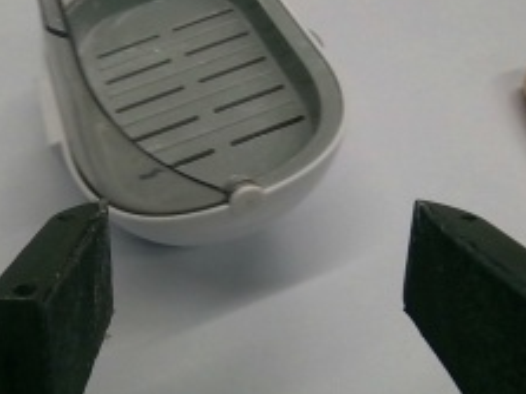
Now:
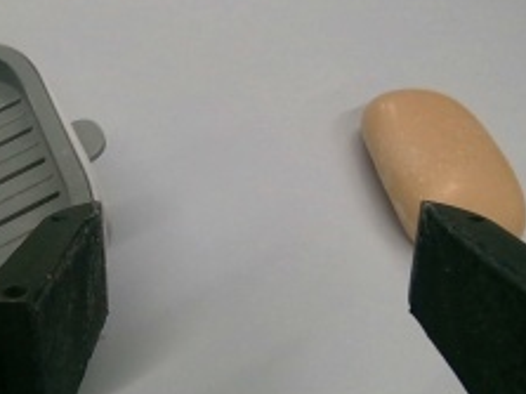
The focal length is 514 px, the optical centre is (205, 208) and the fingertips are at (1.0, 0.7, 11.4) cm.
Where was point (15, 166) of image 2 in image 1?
[236, 61]
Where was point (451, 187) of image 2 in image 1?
out of view
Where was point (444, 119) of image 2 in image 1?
out of view
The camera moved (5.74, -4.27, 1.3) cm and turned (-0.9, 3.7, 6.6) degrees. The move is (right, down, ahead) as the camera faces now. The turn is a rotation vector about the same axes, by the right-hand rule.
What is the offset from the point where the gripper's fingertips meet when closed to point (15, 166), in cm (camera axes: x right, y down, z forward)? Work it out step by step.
Match in image 1: (236, 61)
Lens distortion: small
With the camera's turn undone = (236, 61) rotated by (0.9, -3.7, -6.6) degrees = (185, 52)
Parallax in x = 185 - 15 = 170 px
Pixels from centre = 185 - 205 = -20 px
Depth = (focal length * move right - pixels from centre * move ahead) / parallax = (514 * 5.74 - (-20) * 1.3) / 170 = (2950.36 - (-26)) / 170 = 2976.36 / 170 = 17.5 cm
Right of the camera = (x - centre x) * depth / focal length = (15 - 205) * 17.5 / 514 = -6.5 cm
Down from the camera = (y - centre y) * depth / focal length = (166 - 208) * 17.5 / 514 = -1.4 cm
Offset = (right, down, depth) - fingertips = (-6.5, -1.4, 17.5) - (1.0, 0.7, 11.4) = (-7.5, -2.1, 6.1) cm
Between the fingers? no
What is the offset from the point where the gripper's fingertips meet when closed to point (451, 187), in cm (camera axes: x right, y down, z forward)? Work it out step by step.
Match in image 1: out of view, so can't triangulate
Depth by eye ≈ 20.5 cm
Right of the camera = (x - centre x) * depth / focal length = (451 - 205) * 20.5 / 514 = 9.8 cm
Down from the camera = (y - centre y) * depth / focal length = (187 - 208) * 20.5 / 514 = -0.8 cm
Offset = (right, down, depth) - fingertips = (9.8, -0.8, 20.5) - (1.0, 0.7, 11.4) = (8.8, -1.5, 9.1) cm
Between the fingers? no
